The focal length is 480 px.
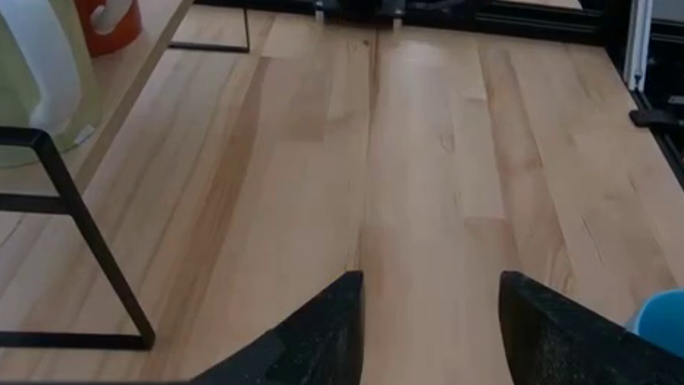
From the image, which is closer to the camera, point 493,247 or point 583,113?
point 493,247

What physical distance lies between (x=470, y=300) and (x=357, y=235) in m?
0.110

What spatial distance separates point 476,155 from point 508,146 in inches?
1.66

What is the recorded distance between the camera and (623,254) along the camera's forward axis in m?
0.400

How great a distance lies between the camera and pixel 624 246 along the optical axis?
0.406 metres

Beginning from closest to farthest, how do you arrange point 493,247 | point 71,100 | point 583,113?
point 71,100
point 493,247
point 583,113

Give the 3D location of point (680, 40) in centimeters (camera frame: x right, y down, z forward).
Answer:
(48.9, -22.1, 64.0)

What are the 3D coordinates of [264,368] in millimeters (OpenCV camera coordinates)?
(-10, 23, 63)

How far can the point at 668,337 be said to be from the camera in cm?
27.6

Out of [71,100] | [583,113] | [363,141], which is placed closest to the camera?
[71,100]

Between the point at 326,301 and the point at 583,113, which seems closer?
the point at 326,301

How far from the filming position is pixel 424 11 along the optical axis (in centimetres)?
66.5

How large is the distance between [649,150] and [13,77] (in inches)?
22.10

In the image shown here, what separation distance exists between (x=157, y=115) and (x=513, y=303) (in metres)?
0.490

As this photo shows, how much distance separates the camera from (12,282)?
37.2 cm

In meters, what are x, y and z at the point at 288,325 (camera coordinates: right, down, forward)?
(-0.008, 0.021, 0.077)

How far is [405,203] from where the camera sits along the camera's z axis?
43.8 cm

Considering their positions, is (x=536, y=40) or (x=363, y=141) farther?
(x=536, y=40)

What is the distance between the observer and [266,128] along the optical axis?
1.662 ft

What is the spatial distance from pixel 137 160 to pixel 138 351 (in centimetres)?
19.8

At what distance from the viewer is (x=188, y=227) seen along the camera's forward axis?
41.2cm

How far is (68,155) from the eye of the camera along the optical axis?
10.11 inches

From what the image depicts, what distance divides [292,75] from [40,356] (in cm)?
37.5
